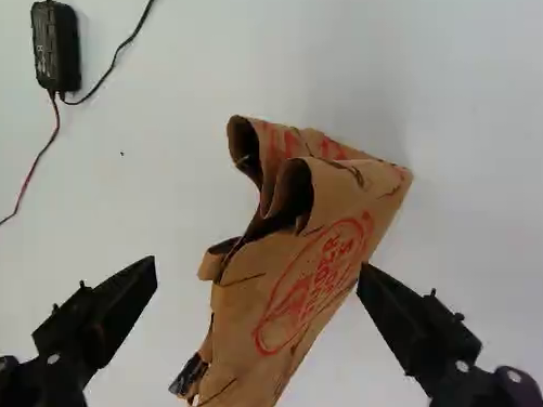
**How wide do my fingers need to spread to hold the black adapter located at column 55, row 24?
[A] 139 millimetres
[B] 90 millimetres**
[B] 90 millimetres

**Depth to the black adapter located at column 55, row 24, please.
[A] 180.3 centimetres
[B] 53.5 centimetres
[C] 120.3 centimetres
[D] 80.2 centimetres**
[B] 53.5 centimetres

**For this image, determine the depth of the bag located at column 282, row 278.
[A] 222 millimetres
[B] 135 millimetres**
[A] 222 millimetres

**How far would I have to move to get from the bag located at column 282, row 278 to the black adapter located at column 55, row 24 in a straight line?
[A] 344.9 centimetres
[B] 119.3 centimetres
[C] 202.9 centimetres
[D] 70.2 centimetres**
[D] 70.2 centimetres

